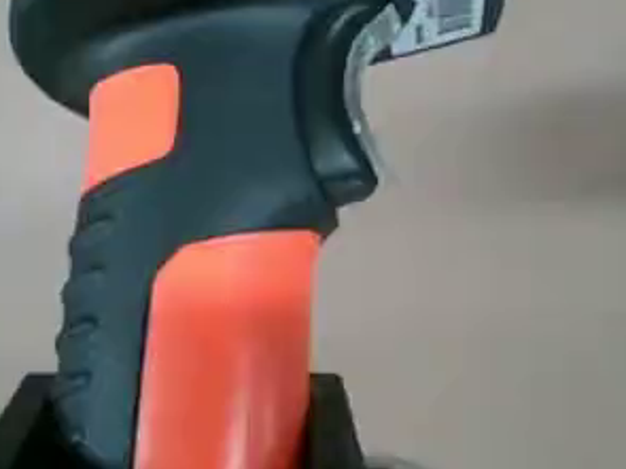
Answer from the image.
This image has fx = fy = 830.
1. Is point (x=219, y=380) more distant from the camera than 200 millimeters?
No.
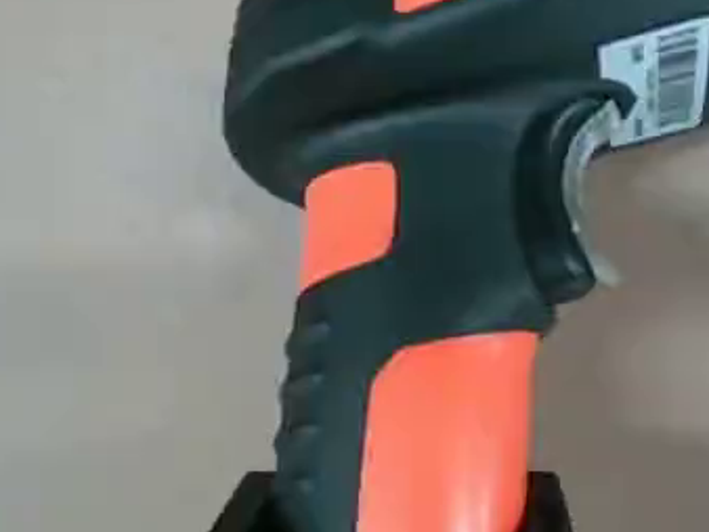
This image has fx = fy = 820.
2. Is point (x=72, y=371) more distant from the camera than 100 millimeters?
Yes.
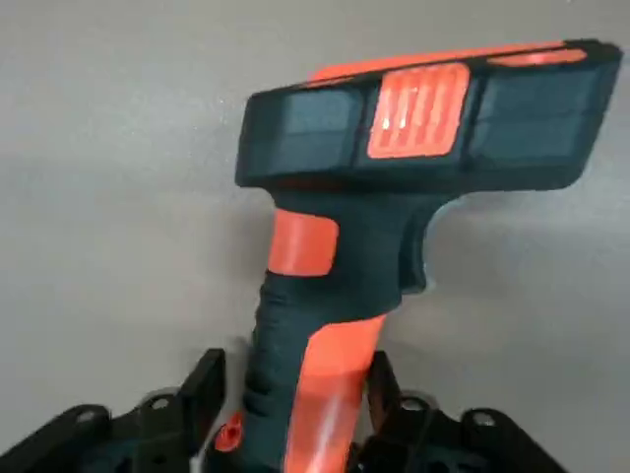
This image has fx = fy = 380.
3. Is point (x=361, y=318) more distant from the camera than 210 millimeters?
No.
